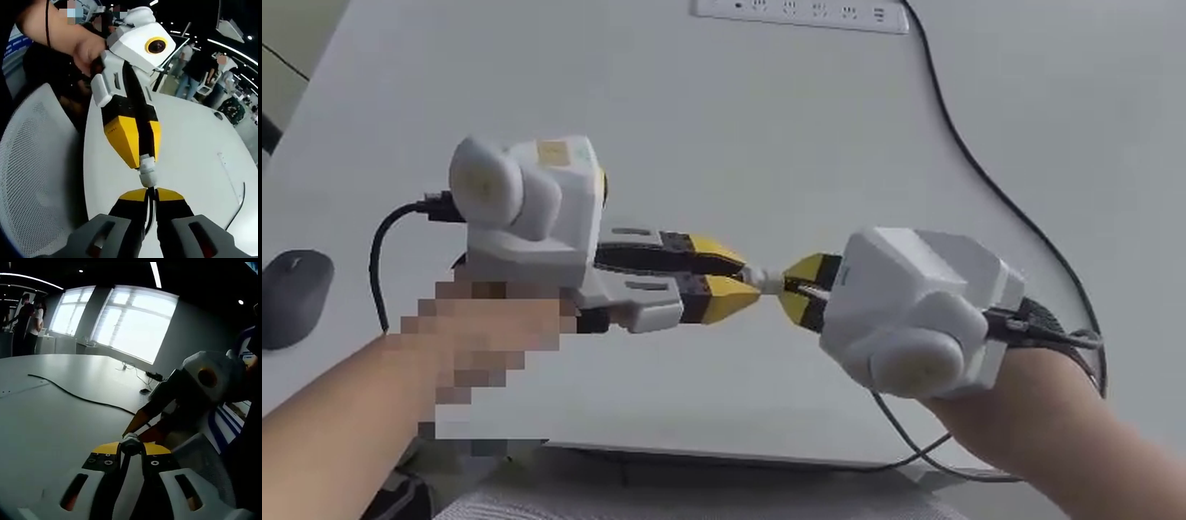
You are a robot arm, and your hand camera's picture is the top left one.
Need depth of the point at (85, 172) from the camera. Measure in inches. 10.2 in
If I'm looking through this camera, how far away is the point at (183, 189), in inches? 11.0 in
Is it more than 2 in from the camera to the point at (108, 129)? Yes
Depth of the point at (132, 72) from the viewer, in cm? 13.7 cm
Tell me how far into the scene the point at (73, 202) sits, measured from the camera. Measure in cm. 21.2 cm
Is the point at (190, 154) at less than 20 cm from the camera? No
